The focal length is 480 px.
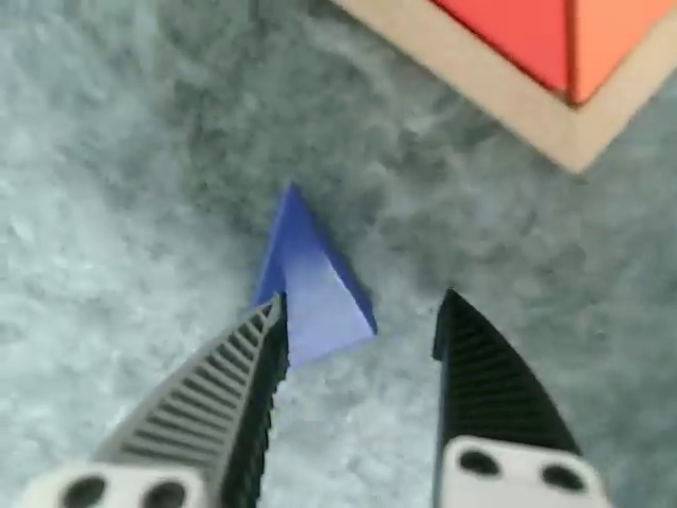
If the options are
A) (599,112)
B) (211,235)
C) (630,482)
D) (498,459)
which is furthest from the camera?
(630,482)

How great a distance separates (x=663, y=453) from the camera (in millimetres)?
136

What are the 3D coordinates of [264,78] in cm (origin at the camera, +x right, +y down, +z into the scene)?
(-1.3, -3.6, 10.2)

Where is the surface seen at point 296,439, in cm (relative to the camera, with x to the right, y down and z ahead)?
(-0.9, 5.8, 14.7)

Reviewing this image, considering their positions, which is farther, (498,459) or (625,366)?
(625,366)

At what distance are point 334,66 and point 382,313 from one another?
0.06 meters

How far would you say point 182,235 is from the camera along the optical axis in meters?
0.12

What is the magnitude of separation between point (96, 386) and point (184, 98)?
0.10m

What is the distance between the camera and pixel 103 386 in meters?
0.15

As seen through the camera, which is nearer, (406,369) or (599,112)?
(599,112)

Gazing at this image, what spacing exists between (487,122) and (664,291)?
0.06 meters

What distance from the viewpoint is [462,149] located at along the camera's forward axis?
4.10 inches

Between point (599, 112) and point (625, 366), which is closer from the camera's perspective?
point (599, 112)

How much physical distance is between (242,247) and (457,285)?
2.13 inches

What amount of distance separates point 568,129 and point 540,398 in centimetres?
5.2

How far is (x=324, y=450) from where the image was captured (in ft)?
0.49

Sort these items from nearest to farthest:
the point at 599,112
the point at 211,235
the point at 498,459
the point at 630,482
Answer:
the point at 498,459, the point at 599,112, the point at 211,235, the point at 630,482

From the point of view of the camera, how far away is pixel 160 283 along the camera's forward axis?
0.13 meters

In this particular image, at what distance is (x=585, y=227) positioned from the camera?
0.11 metres

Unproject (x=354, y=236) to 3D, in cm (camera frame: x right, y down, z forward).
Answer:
(0.7, -0.3, 11.6)

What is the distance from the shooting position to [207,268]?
0.12 m

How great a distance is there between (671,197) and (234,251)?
0.10 meters

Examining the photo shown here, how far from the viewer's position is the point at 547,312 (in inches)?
4.71
